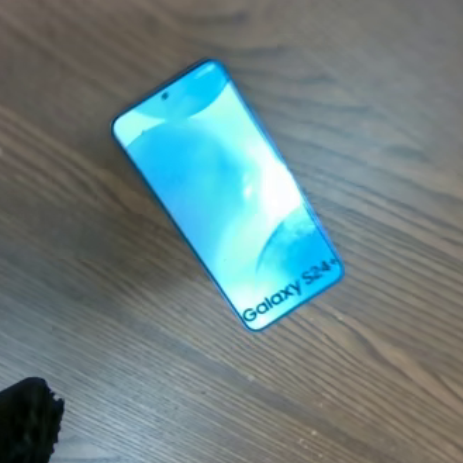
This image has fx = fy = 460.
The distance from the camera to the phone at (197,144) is 26 cm.
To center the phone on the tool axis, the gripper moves 5 cm to the left and 1 cm up.
